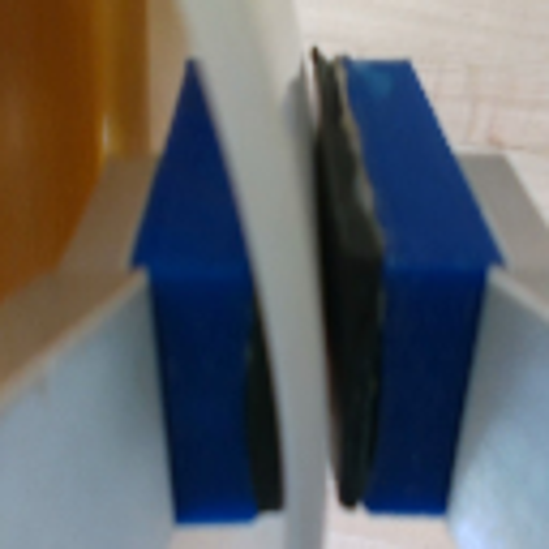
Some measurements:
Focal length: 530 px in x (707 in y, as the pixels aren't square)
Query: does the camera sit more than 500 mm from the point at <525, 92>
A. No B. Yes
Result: A
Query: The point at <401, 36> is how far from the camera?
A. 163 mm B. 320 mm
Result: B
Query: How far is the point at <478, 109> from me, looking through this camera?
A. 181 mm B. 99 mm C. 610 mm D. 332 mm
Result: D
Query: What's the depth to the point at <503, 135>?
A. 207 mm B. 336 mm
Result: B
